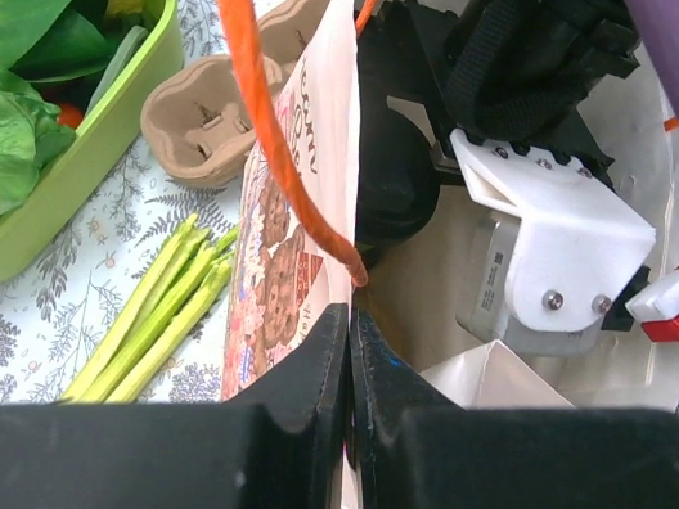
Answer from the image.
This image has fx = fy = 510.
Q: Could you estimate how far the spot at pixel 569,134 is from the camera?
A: Close to 19.3 centimetres.
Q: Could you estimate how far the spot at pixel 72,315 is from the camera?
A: Close to 44.7 centimetres.
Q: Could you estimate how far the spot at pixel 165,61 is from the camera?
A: Close to 46.0 centimetres.
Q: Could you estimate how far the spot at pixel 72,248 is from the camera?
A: Close to 46.8 centimetres.
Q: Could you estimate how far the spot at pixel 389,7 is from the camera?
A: Close to 21.2 centimetres.
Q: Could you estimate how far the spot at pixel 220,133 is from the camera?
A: Close to 46.0 centimetres.
